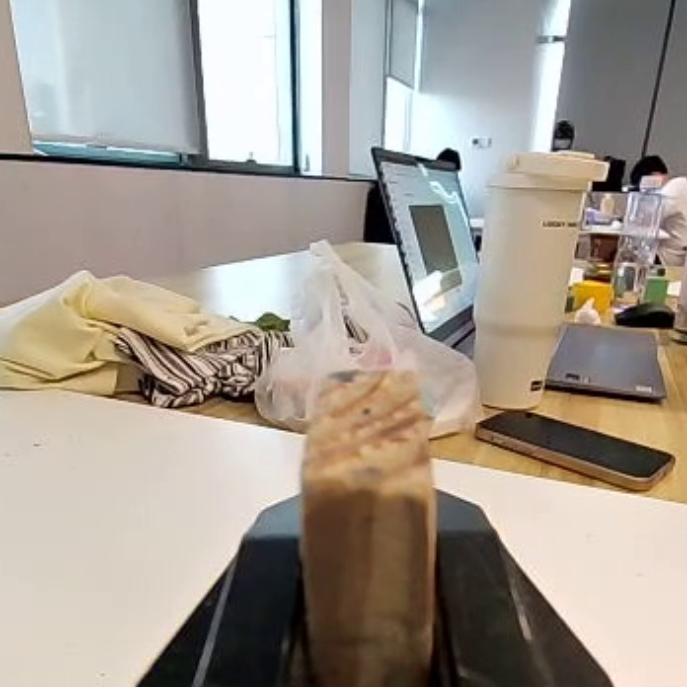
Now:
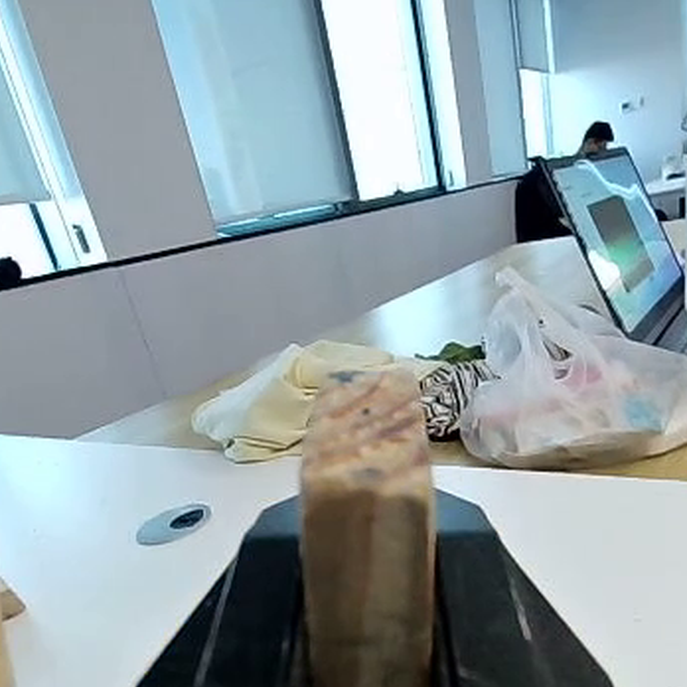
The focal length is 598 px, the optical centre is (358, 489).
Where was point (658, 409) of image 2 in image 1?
[433, 398]
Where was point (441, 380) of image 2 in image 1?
[247, 342]
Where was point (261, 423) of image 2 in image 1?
[29, 348]
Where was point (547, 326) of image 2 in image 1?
[351, 305]
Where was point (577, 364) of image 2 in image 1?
[372, 346]
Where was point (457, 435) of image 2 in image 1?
[251, 396]
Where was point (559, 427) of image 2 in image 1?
hidden
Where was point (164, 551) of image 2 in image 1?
out of view
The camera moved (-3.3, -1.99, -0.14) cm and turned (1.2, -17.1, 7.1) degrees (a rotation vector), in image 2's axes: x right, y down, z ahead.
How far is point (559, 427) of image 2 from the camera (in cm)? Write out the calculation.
Same point in image 1: hidden, so can't triangulate
Estimated depth ≈ 46.4 cm
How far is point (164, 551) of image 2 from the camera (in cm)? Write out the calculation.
Same point in image 1: out of view, so can't triangulate
Estimated depth ≈ 45.0 cm
